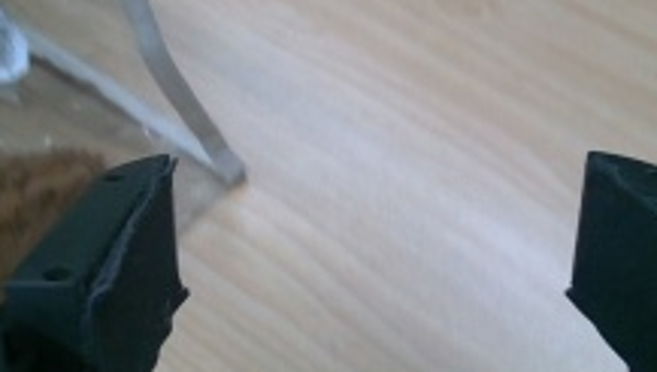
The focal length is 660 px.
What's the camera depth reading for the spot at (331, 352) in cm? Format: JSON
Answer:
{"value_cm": 27.6}
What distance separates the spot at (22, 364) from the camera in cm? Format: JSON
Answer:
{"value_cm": 6.7}
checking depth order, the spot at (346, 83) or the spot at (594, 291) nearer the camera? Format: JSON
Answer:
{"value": "spot at (594, 291)"}
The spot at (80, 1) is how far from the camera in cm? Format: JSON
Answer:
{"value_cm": 38.6}
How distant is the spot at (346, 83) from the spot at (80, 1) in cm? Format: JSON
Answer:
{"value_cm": 17.2}
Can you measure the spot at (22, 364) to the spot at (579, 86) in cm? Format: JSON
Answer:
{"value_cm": 32.6}
